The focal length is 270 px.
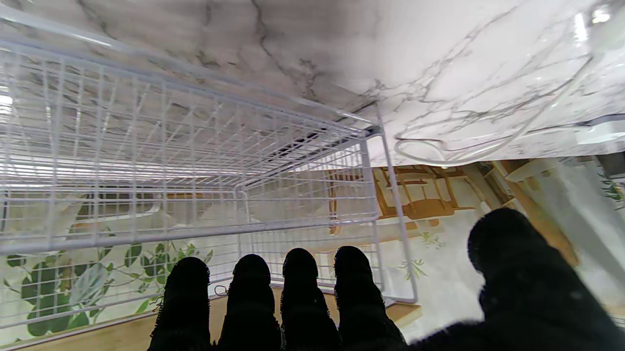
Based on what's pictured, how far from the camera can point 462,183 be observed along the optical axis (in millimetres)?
904

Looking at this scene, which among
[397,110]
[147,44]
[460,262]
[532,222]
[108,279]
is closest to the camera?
[147,44]

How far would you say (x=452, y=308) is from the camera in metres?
0.695

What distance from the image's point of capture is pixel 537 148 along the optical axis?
1.772ft

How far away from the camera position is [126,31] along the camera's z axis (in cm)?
13.3

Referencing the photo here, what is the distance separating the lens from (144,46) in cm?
14.4

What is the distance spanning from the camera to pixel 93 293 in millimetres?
541

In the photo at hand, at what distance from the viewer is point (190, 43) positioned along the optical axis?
147 mm

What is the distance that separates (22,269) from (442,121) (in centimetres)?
80.5

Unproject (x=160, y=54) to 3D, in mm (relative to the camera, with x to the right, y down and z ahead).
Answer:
(-83, -71, 151)

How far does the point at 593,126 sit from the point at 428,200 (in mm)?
466

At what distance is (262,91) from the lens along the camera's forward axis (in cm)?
19.2

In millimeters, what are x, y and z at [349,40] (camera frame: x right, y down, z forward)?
(26, -84, 161)

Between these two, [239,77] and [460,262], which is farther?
[460,262]

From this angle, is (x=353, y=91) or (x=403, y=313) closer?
(x=403, y=313)

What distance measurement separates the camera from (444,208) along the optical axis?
0.828 meters

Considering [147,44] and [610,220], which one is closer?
[147,44]

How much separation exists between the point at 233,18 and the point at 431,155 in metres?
0.449

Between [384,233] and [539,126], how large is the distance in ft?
1.423

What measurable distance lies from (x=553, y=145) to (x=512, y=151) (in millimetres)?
75

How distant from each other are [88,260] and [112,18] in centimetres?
62.3

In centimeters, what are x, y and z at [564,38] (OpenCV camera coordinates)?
(18.1, -9.8, 18.3)

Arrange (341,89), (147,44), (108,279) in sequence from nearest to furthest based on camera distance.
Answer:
(147,44) < (341,89) < (108,279)
